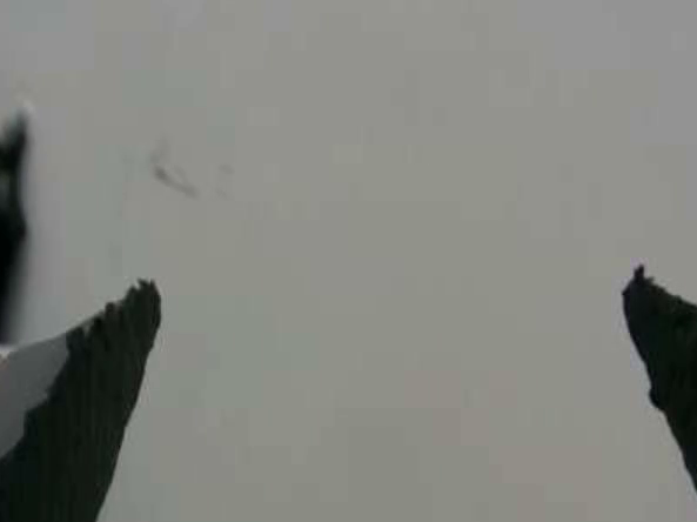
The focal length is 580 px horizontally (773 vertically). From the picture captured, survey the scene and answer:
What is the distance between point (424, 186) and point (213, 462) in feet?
1.23

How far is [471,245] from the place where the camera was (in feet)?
1.71

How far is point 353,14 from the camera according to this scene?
64.7 cm

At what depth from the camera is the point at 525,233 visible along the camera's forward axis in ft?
1.61

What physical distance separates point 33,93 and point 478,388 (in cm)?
104.4

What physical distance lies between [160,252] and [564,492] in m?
0.60

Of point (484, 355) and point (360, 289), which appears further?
point (360, 289)

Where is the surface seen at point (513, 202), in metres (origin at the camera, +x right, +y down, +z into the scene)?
(0.143, -0.037, 0.501)

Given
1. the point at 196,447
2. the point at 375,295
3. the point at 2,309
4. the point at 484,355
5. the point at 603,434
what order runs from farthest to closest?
the point at 2,309 > the point at 196,447 > the point at 375,295 > the point at 484,355 > the point at 603,434

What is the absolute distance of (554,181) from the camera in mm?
480

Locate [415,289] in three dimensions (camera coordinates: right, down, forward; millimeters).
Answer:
(64, 21, 553)

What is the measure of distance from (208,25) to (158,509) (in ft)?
1.66

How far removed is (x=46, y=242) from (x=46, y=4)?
1.236 feet

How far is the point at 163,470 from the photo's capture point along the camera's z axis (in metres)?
0.77

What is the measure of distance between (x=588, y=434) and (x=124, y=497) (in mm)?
651

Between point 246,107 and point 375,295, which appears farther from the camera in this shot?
point 246,107

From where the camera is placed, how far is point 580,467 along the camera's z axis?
1.444 feet

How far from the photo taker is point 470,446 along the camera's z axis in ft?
1.64

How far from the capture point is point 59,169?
1.05m

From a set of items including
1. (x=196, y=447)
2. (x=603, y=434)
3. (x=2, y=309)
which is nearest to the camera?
(x=603, y=434)

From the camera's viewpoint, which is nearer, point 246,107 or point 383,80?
point 383,80

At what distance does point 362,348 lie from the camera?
584mm

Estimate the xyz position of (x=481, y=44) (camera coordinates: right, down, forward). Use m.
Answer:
(0.123, -0.150, 0.540)
